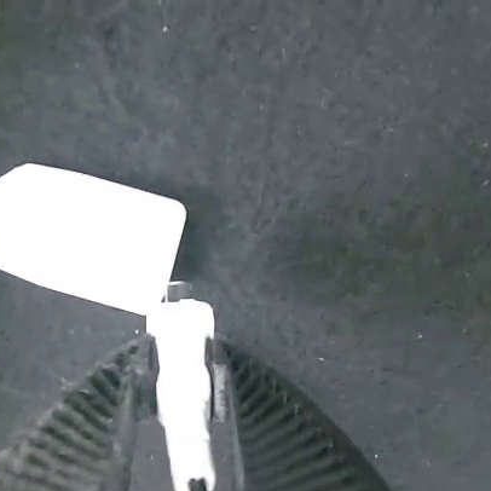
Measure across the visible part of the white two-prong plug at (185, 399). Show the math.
Physical size ≈ 1.2 cm
Endpoints: (157, 399), (212, 399)
Size in pixels = 212 - 157 = 55 px
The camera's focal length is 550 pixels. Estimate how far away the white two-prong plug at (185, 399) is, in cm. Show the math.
Distance = focal length × physical size / size in pixels = 550 × 1.2 / 55 = 12.0 cm
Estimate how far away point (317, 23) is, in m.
0.136
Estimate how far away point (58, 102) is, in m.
0.146
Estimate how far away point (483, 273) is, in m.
0.161
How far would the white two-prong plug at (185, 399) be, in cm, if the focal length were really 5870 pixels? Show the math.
Distance = focal length × physical size / size in pixels = 5870 × 1.2 / 55 = 128.1 cm
